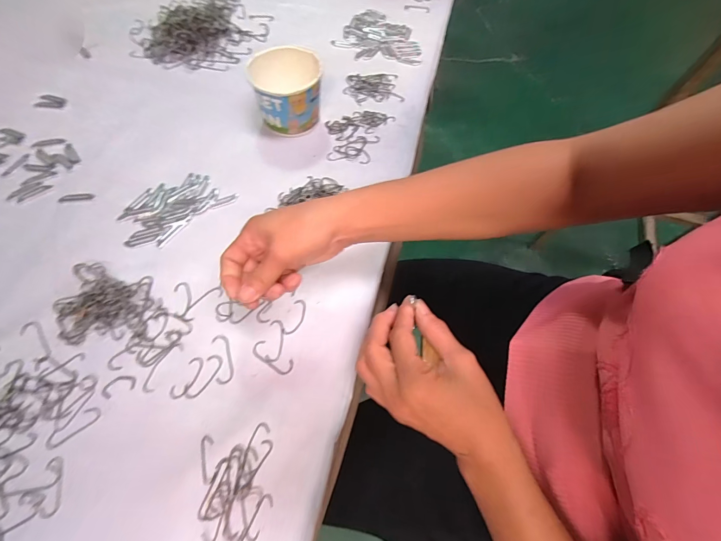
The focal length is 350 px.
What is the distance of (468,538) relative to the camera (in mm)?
350

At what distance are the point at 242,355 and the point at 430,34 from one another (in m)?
0.616

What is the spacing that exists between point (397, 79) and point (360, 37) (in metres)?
0.122

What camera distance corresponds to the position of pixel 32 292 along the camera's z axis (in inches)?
14.29

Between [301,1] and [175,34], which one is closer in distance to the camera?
[175,34]

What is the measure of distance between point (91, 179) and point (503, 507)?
1.789 ft

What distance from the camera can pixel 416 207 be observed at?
29.2 cm

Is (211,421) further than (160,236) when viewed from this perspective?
No

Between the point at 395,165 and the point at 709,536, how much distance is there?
0.421 m

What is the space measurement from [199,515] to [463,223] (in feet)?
1.078

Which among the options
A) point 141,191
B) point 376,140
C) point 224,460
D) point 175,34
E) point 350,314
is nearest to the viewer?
point 224,460

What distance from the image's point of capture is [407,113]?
1.673 ft

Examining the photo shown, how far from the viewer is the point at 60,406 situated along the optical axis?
31.4 centimetres

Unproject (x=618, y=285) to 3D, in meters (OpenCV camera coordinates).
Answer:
(0.258, 0.015, 0.346)

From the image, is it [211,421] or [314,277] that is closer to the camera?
[211,421]

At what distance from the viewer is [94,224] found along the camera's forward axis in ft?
1.323

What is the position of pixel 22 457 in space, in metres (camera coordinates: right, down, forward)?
(-0.289, 0.160, 0.296)

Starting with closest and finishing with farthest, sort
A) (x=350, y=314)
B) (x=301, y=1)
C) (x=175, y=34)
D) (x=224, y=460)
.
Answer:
(x=224, y=460), (x=350, y=314), (x=175, y=34), (x=301, y=1)

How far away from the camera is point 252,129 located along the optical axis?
48.0 centimetres

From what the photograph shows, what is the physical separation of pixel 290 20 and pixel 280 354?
23.01 inches

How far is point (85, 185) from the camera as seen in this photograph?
0.424 metres

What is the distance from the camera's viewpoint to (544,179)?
0.930 feet

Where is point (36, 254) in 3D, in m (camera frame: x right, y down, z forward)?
(-0.358, -0.018, 0.382)
